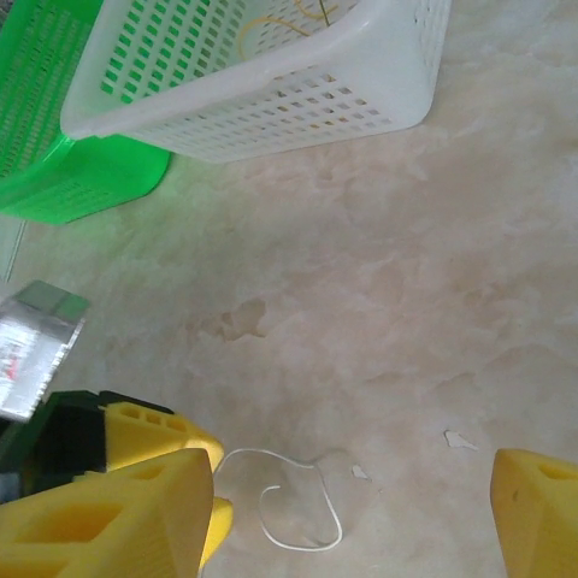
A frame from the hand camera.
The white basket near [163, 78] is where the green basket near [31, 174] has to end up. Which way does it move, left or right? Right
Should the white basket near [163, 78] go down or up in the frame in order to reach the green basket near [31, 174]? Down
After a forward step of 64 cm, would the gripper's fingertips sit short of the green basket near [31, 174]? No
